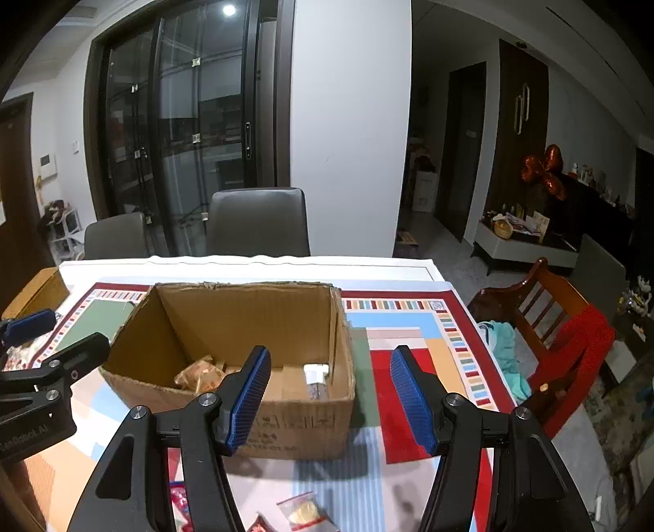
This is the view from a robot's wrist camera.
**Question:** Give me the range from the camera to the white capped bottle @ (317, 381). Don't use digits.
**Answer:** thirty-one centimetres

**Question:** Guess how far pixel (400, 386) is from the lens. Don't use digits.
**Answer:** ten centimetres

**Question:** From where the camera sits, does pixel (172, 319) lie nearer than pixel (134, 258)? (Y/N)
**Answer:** Y

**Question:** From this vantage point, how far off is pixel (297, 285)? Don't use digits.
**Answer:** twenty-eight centimetres

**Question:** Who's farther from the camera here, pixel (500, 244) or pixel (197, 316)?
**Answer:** pixel (500, 244)

